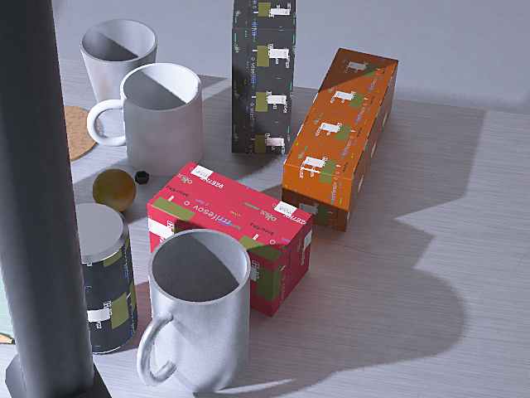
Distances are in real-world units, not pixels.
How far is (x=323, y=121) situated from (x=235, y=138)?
0.105m

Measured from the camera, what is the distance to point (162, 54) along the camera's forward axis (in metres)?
2.386

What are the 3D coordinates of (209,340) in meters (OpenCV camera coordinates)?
(-0.043, 0.110, 0.737)

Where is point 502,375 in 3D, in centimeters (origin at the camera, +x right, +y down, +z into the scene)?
(20.2, 15.0, 80.5)

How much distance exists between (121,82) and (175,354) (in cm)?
34.9

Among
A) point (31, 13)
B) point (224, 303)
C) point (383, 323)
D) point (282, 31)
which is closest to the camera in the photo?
point (31, 13)

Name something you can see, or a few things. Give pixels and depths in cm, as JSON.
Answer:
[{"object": "cup", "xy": [116, 47], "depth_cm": 104.3}]

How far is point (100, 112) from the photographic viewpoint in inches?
37.12

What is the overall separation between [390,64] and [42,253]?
0.596 m

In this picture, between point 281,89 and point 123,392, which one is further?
point 281,89

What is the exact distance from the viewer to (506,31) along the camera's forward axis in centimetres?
250.5

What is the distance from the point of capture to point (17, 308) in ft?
1.729

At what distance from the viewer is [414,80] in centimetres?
233.5

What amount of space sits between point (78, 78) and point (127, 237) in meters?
0.397

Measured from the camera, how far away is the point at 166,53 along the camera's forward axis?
94.07 inches

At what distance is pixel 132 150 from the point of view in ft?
3.169

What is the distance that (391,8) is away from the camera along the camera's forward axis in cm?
256.8

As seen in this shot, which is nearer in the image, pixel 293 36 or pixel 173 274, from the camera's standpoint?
pixel 173 274
